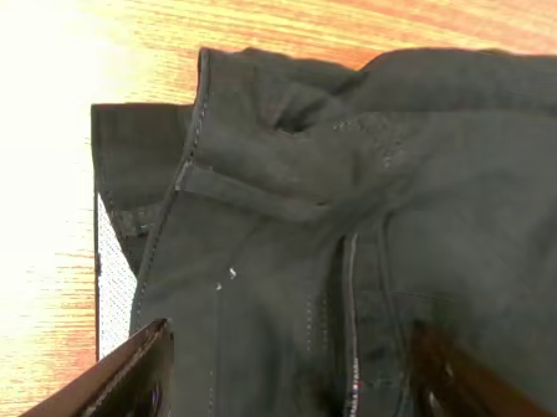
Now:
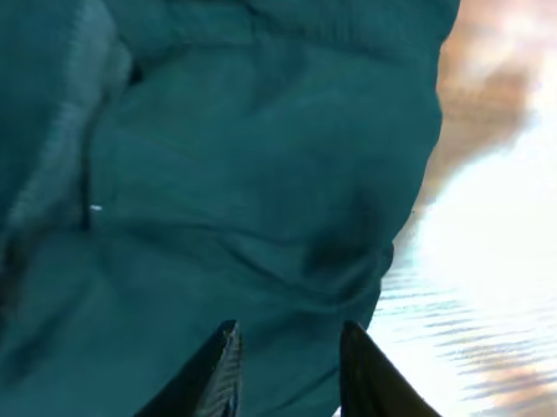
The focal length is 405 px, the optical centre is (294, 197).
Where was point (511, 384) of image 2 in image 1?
out of view
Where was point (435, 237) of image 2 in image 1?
out of view
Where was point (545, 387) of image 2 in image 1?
out of view
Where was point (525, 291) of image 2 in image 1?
out of view
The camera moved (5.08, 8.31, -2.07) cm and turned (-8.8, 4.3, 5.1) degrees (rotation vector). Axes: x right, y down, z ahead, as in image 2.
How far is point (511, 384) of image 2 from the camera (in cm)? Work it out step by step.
In image 1: out of view, so can't triangulate
Estimated depth ≈ 35.1 cm
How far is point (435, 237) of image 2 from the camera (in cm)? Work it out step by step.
In image 1: out of view, so can't triangulate
Estimated depth ≈ 30.6 cm
